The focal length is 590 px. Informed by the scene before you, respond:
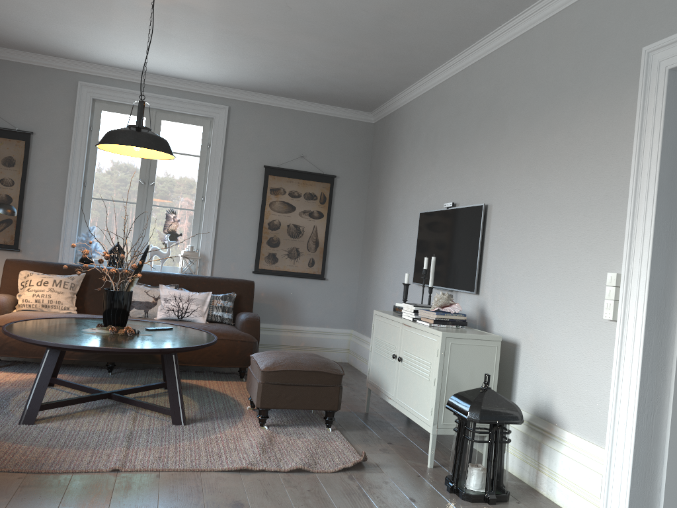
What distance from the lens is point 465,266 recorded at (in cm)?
408

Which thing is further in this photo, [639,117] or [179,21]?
[179,21]

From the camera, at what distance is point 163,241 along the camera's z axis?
19.5 feet

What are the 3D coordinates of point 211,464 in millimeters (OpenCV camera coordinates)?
(-638, 1072, 2941)

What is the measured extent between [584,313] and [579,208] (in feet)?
1.80

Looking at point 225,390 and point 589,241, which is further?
point 225,390

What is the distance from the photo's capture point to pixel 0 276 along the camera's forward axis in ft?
18.1

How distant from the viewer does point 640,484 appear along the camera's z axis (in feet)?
8.32

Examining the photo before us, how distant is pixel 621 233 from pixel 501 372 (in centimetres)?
122

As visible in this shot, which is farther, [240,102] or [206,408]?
[240,102]

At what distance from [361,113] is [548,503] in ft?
14.8

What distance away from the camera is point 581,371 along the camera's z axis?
2.90 m

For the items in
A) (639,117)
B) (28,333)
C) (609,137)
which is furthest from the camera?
(28,333)

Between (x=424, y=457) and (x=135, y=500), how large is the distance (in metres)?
1.67

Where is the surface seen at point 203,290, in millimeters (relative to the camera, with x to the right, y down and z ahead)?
(-1246, 373, 5405)

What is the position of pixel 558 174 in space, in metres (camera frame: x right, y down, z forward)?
(1.22, -0.42, 3.24)

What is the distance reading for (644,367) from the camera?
99.8 inches

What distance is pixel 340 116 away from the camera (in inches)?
251

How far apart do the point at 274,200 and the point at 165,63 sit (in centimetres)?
169

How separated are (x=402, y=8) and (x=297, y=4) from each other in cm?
69

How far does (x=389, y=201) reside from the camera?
19.0 feet

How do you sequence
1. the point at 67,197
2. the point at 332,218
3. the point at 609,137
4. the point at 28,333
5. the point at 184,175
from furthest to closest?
the point at 332,218
the point at 184,175
the point at 67,197
the point at 28,333
the point at 609,137

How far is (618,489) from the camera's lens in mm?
2570
